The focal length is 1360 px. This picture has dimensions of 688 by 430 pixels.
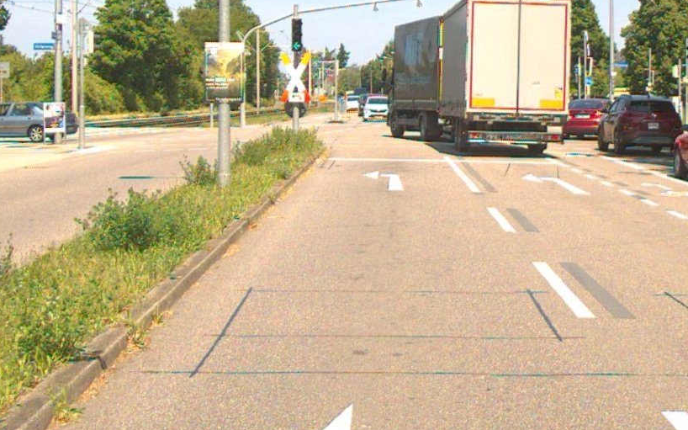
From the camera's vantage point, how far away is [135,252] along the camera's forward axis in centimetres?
1192

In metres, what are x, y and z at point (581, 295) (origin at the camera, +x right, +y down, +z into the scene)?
(1.84, 0.60, 10.53)

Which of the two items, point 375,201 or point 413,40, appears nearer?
point 375,201

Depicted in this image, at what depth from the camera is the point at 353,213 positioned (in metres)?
17.5

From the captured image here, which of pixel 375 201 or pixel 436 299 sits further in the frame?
pixel 375 201

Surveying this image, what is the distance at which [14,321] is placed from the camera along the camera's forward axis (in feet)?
27.0

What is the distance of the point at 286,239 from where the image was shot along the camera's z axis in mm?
14468

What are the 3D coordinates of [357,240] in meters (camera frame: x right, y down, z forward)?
(0.15, 0.25, 14.48)

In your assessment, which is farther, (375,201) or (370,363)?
(375,201)

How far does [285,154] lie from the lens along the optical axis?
26.2 m

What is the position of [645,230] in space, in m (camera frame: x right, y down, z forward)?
(3.51, 0.18, 15.69)

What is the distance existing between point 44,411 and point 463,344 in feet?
9.95

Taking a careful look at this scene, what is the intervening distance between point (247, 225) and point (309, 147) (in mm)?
15367

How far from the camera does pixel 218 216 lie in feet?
49.5

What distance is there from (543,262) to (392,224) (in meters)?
3.62

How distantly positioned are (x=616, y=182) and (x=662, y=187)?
1339 millimetres

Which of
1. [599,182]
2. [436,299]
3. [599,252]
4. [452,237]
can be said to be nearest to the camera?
[436,299]

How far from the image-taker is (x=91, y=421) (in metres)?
6.49

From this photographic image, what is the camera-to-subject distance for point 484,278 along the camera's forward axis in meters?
11.5

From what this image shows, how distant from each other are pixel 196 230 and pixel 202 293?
2253mm

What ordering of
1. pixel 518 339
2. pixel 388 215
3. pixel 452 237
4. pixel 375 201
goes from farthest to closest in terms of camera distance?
pixel 375 201 → pixel 388 215 → pixel 452 237 → pixel 518 339

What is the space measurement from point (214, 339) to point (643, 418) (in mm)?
3059

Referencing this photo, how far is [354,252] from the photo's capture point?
43.8 feet
